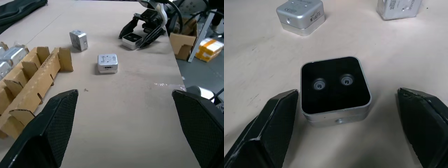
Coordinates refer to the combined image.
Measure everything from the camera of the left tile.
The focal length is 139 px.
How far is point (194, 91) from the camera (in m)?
0.39
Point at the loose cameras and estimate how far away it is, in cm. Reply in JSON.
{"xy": [107, 63], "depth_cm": 26.6}
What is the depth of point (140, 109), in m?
0.21
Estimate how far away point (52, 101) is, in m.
0.07
